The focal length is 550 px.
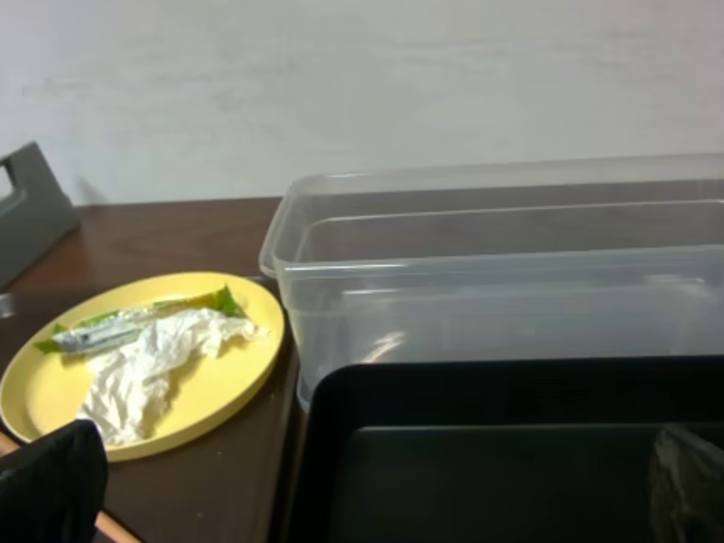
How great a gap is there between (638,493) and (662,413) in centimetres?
5.5

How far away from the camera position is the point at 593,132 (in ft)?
1.846

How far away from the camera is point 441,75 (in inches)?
21.61

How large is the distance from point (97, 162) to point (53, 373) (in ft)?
1.112

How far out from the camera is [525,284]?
0.959 ft

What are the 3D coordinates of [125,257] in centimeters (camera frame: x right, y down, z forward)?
(-23.0, -1.4, 53.4)

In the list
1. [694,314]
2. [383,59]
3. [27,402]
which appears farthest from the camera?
[383,59]

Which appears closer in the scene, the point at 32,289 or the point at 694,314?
the point at 694,314

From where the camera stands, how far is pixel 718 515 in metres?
0.072

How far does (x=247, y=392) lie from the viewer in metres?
0.335

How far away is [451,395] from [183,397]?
0.558 ft

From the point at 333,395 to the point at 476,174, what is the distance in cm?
18.3

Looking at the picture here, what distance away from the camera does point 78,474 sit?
0.092 m

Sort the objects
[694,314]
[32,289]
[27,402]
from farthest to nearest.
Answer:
[32,289] → [27,402] → [694,314]

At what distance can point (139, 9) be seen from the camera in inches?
21.61

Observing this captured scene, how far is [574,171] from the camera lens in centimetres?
37.5

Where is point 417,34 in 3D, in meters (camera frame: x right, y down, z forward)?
(0.054, -0.232, 0.533)

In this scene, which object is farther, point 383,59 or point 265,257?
point 383,59

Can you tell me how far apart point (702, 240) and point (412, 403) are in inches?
9.89

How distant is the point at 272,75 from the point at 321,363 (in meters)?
0.359

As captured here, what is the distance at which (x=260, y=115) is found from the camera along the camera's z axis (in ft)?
1.934

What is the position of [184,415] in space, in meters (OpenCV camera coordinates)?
(-0.108, 0.088, 0.334)
